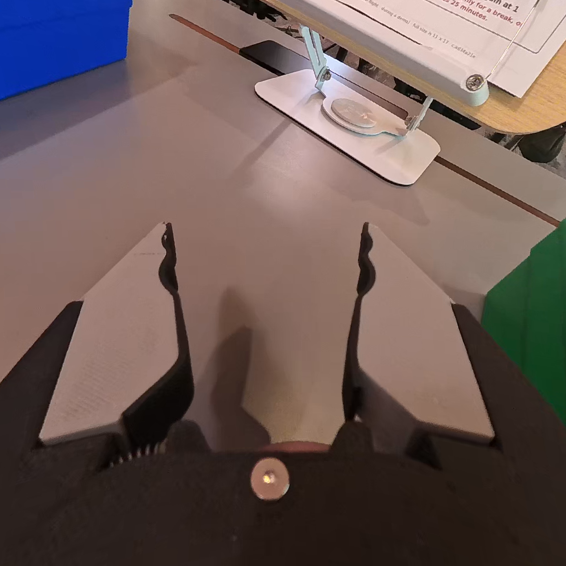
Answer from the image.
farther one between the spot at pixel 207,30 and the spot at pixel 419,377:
The spot at pixel 207,30
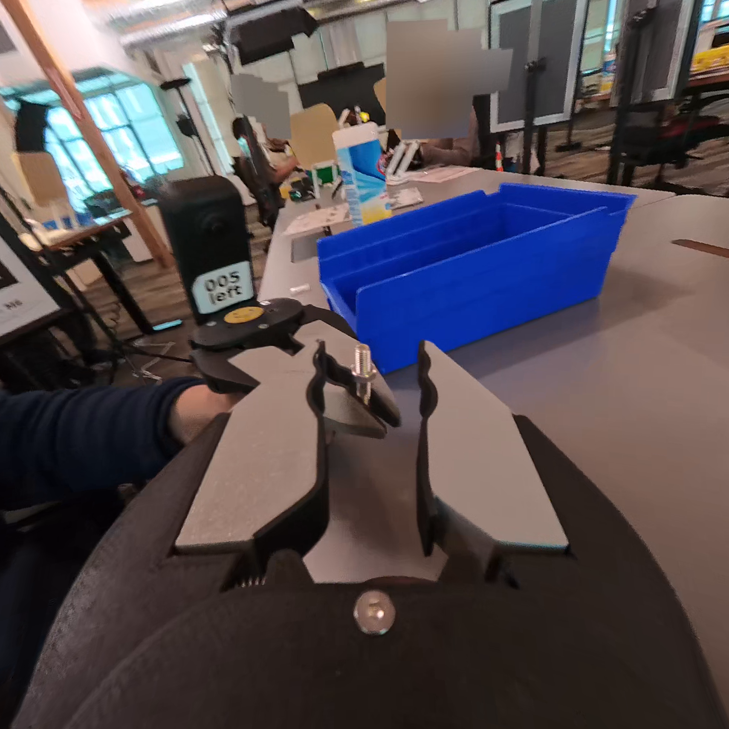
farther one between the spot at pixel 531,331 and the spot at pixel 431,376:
The spot at pixel 531,331
